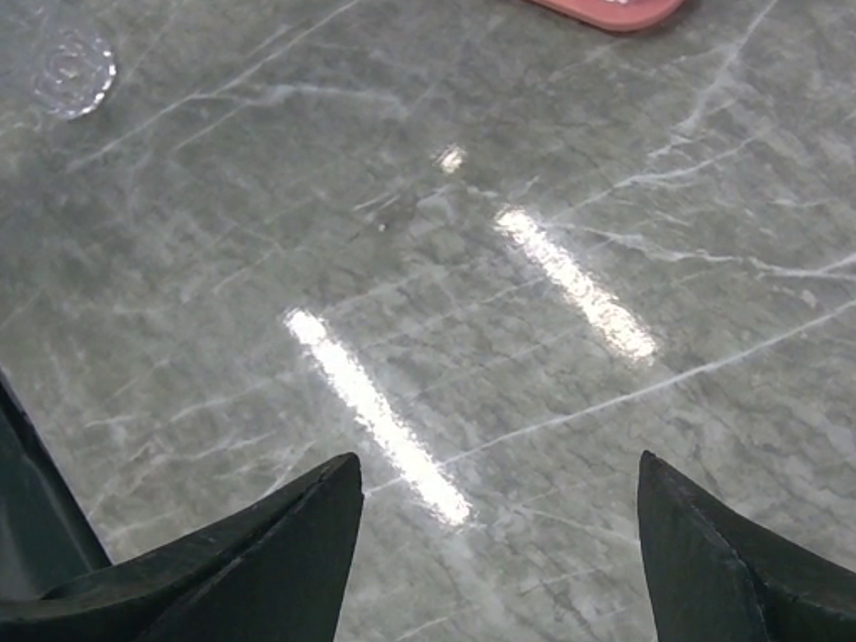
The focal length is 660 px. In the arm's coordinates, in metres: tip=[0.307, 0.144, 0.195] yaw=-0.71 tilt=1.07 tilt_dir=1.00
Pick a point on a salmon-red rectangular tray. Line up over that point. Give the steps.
Salmon-red rectangular tray: at (628, 22)
Where the gripper would land: (604, 490)
Error right in the picture ≈ 0.021 m
Error up in the picture ≈ 0.245 m
Picture right, in the arm's axes = (cos(yaw), sin(yaw)) = (cos(-0.71), sin(-0.71)) = (0.758, -0.652)
Picture up, in the arm's axes = (-sin(yaw), cos(yaw)) = (0.652, 0.758)
Move = error right × picture right + error up × picture up = 0.021 × (0.758, -0.652) + 0.245 × (0.652, 0.758) = (0.176, 0.172) m
New position = tip + move = (0.307, 0.144) + (0.176, 0.172) = (0.483, 0.316) m
Distance to move = √(0.176² + 0.172²) = 0.246 m
Lined up before moving (within 0.02 m)? 0.246 ≥ 0.02, so no
